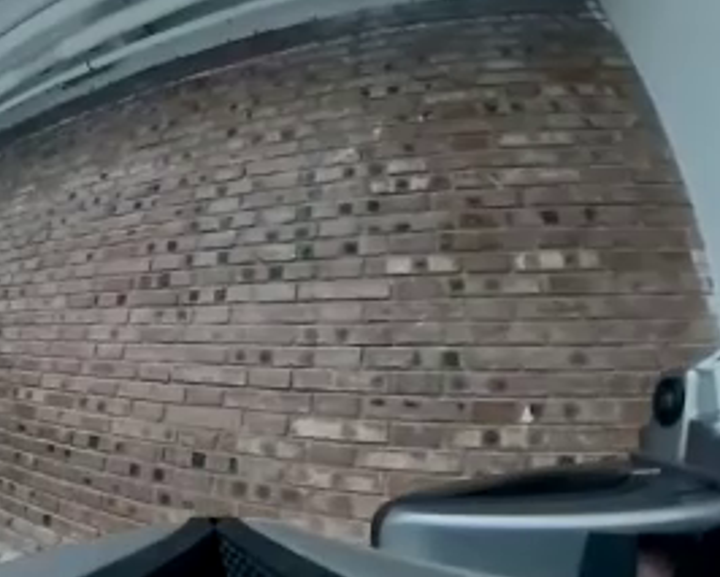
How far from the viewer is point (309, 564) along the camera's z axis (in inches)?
3.02

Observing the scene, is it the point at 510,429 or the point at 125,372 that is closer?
the point at 510,429

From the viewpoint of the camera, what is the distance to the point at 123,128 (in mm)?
1443

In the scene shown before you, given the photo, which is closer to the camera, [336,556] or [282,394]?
[336,556]

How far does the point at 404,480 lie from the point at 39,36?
217.0 cm

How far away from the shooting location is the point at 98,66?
1427mm

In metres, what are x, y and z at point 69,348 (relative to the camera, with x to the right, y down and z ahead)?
(-0.964, 0.197, 1.129)

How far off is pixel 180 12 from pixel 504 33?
3.914 ft

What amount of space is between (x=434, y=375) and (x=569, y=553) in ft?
2.97

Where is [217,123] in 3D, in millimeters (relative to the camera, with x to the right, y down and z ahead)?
(-476, -604, 1359)

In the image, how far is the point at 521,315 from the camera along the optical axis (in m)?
1.02

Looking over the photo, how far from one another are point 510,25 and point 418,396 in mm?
1260

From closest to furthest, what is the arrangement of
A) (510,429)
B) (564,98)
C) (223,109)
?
1. (510,429)
2. (564,98)
3. (223,109)

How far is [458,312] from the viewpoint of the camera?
103.7 centimetres

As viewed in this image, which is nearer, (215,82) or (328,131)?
(328,131)

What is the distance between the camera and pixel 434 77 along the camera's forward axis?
129.6cm

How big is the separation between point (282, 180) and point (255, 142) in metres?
0.20

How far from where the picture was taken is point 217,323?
1098 mm

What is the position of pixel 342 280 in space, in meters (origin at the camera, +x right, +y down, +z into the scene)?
(-0.045, -0.022, 1.097)

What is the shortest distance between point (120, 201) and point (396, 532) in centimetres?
152.6

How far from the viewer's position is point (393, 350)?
3.352ft

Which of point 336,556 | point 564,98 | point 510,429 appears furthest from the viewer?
point 564,98

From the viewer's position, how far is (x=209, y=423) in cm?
100.2
